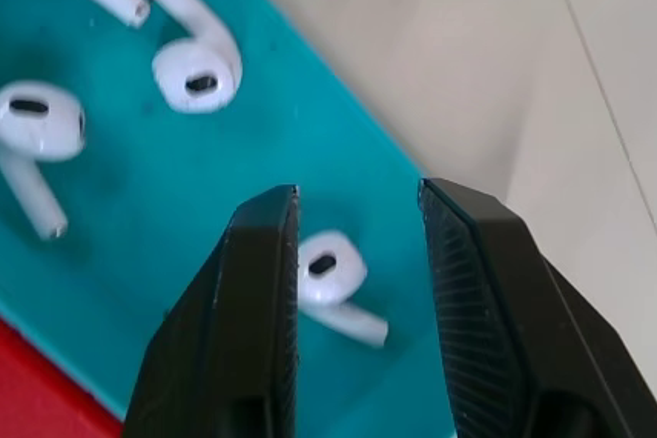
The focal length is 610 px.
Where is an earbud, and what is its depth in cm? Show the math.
Pixel: (36, 122)
Opposite edges: (35, 82), (35, 228)
Span in the image = 228 - 82 = 146 px
Real span: about 3.2 cm
Depth = focal length * real span / span in the image = 610 * 3.2 / 146 = 13.4 cm
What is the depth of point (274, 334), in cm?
6.1
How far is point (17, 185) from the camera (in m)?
0.132
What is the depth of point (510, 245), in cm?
7.2
